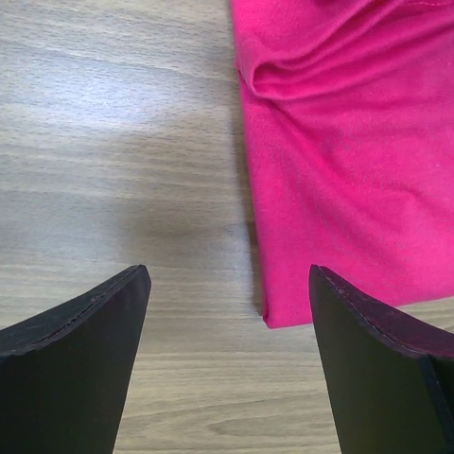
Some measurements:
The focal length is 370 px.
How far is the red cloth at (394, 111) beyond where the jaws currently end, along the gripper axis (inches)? 3.7 in
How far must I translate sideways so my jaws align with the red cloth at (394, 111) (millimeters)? right 88 mm
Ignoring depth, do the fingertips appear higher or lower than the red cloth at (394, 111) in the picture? lower
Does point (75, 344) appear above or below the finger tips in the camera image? below
